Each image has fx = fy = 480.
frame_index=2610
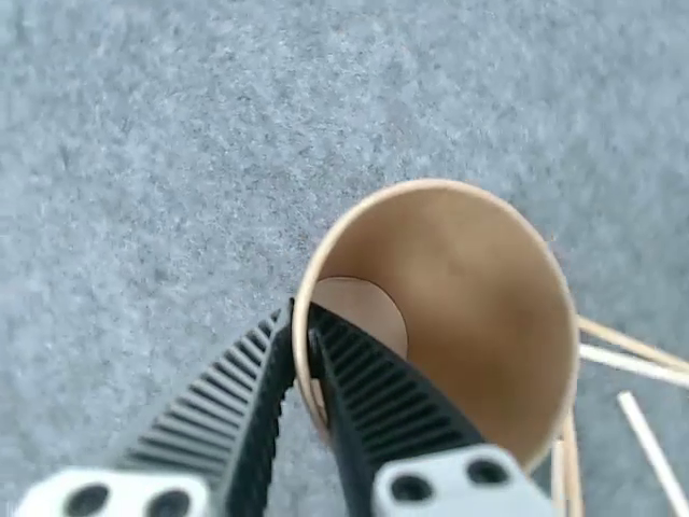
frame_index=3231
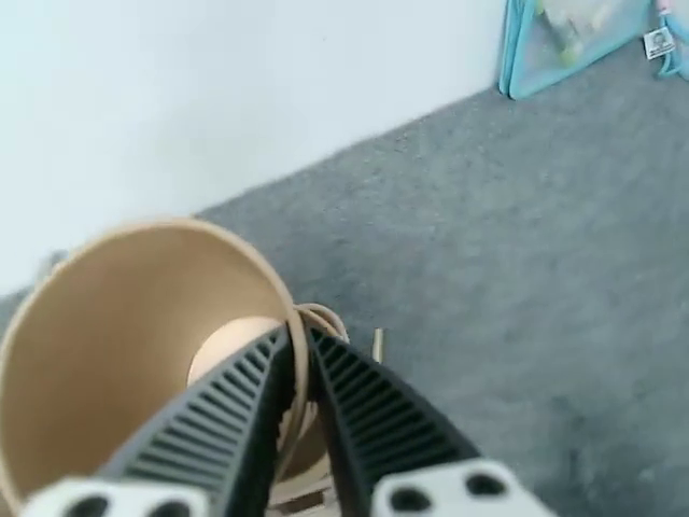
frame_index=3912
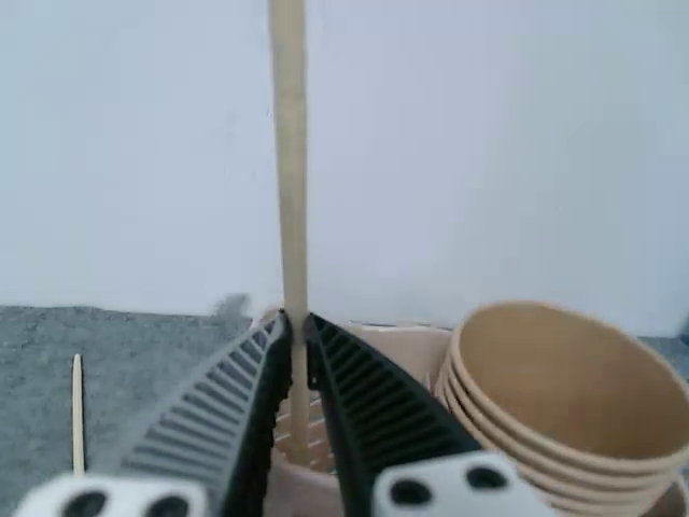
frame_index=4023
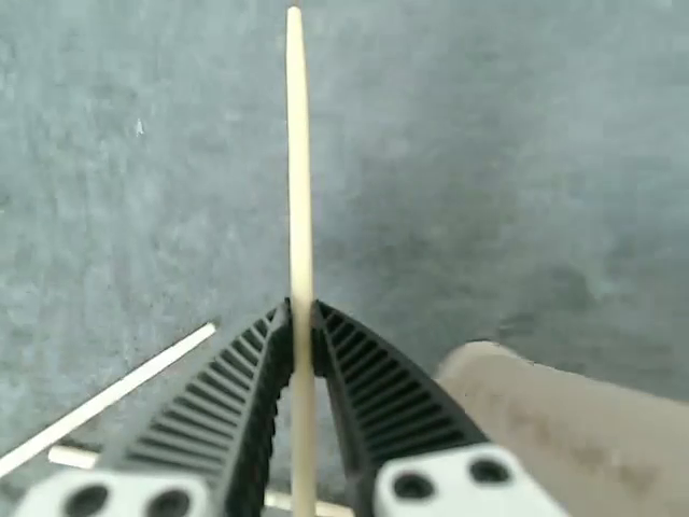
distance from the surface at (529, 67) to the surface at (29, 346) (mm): 240
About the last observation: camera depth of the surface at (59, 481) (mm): 72
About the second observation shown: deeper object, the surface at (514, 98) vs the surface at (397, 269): surface at (514, 98)
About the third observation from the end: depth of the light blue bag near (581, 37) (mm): 484
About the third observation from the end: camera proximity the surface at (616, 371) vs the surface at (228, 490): surface at (228, 490)
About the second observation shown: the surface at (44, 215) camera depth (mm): 422
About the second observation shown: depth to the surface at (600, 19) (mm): 474
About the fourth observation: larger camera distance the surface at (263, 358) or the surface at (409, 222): surface at (409, 222)
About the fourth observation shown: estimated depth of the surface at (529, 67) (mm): 218
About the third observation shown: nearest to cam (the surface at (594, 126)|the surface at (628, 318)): surface at (594, 126)
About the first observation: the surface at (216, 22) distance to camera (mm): 204
